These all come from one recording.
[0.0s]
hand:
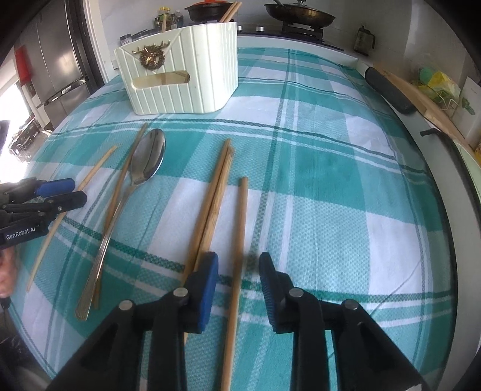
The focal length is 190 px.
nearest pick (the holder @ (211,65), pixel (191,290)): pixel (191,290)
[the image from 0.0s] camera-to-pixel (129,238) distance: 5.3 inches
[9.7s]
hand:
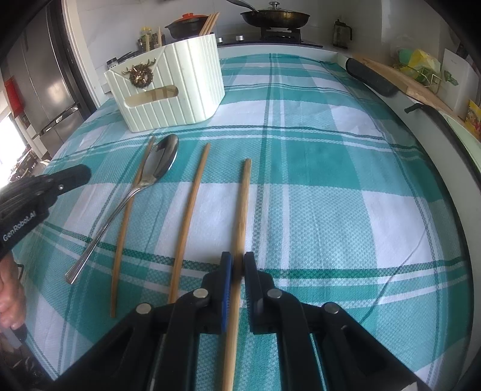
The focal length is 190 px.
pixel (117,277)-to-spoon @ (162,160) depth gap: 2.1 inches
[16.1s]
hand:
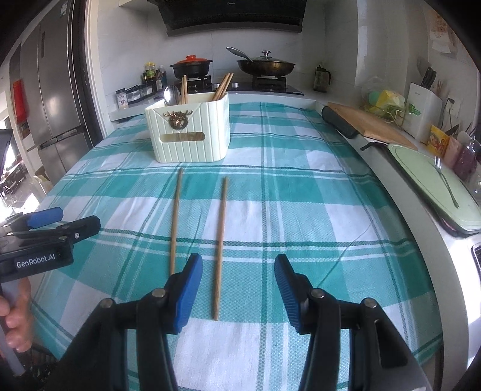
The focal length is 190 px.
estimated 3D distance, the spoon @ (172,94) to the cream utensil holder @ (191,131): 6.0 inches
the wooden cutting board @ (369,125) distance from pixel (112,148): 30.6 inches
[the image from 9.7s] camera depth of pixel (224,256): 4.4 inches
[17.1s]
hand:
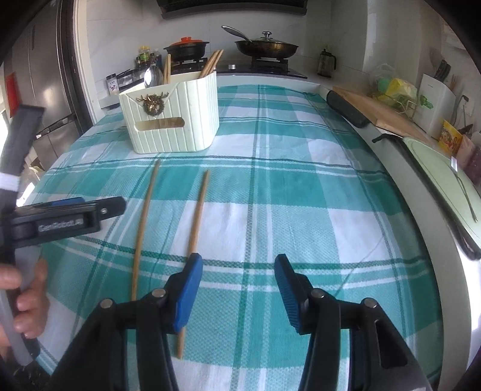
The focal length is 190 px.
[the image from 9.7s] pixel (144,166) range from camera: 7.6 inches
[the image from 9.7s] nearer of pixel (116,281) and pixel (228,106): pixel (116,281)
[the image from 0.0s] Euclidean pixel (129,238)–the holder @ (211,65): 8.0 inches
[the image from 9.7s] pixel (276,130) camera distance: 8.1 inches
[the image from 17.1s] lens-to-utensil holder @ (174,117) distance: 9.9 inches
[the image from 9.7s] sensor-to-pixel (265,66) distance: 15.8 inches
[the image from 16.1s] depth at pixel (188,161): 14.4 inches
